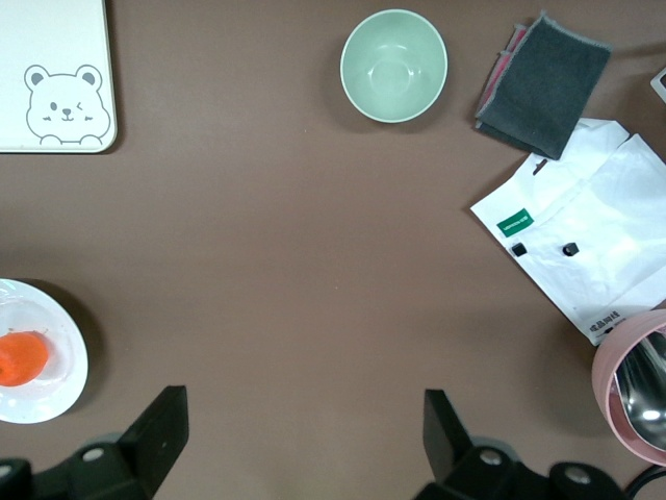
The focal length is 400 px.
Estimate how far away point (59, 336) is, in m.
0.593
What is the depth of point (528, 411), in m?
0.585
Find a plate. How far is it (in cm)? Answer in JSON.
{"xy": [28, 309], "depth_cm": 58.8}
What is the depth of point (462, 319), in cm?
56.3
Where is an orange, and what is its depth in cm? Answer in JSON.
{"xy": [24, 353], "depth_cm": 56.0}
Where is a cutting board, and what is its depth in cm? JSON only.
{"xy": [56, 82], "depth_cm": 52.8}
